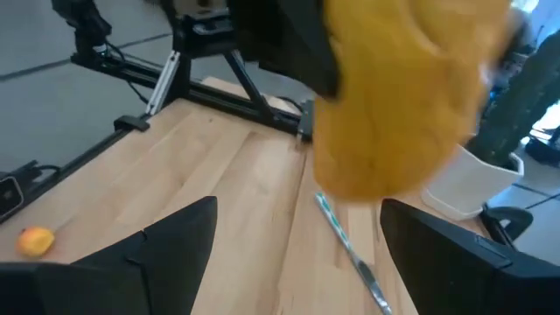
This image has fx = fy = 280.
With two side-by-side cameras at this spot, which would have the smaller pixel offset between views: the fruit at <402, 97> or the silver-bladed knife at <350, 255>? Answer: the silver-bladed knife
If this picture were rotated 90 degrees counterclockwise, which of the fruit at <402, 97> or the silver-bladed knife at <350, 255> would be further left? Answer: the fruit
